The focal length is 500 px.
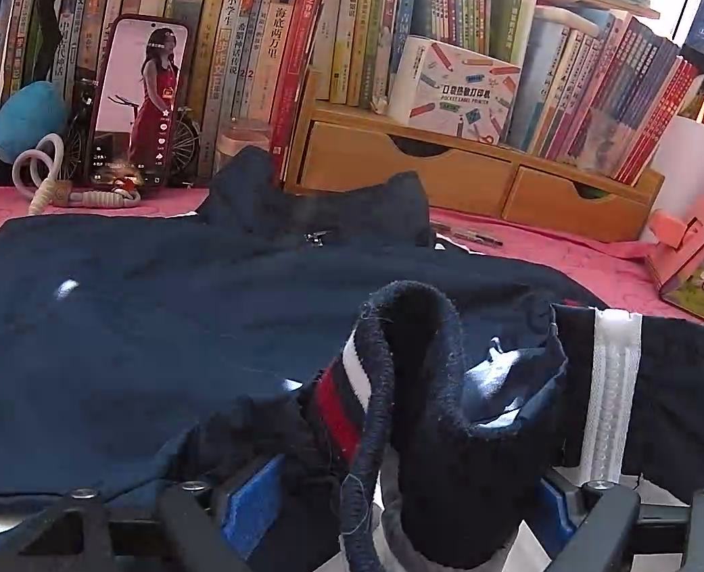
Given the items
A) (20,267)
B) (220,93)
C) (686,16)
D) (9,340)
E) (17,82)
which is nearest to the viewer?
(9,340)

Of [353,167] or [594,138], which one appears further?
[594,138]

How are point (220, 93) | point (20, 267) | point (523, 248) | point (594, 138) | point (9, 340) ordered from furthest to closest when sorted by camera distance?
point (594, 138) > point (523, 248) > point (220, 93) > point (20, 267) > point (9, 340)

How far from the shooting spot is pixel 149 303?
246 mm

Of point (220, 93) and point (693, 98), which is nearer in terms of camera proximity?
point (220, 93)

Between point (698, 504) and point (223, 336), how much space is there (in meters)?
0.214

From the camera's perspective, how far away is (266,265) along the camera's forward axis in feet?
1.016

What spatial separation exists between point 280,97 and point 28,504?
41.7 cm

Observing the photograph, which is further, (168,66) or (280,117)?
(280,117)

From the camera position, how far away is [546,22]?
51.5 cm

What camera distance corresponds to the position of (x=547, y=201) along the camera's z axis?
22.97 inches

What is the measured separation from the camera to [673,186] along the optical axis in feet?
1.965

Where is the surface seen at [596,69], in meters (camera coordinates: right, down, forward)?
(0.295, -0.281, 0.539)

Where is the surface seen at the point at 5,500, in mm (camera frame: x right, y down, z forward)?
(-130, 73, 140)

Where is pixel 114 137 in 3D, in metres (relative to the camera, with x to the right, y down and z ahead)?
(-0.213, -0.136, 0.403)

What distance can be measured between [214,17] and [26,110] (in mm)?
199

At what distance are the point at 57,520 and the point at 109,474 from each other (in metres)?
0.098

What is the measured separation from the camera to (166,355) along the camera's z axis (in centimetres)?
21.8

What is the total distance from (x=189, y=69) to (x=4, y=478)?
1.354 ft

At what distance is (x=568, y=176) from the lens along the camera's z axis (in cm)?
57.7

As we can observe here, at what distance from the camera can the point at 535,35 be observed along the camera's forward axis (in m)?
0.530

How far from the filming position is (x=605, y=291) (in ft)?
1.638

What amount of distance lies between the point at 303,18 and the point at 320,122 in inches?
4.23
